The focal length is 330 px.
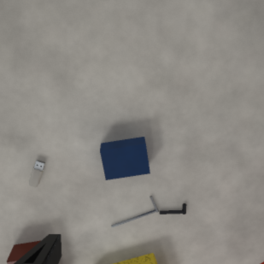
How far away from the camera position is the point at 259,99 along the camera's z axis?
0.433 m

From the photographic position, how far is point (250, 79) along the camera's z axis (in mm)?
423

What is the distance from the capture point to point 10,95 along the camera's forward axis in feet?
1.376

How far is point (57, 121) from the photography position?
434 mm

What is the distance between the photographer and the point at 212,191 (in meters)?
0.478

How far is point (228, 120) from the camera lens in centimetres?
44.2

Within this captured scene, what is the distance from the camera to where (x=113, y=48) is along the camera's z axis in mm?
404

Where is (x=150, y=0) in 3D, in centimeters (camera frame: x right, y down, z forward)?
(2.1, -15.3, 38.7)

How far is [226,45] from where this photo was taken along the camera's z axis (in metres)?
0.407

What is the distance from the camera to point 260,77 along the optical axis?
42.3 centimetres
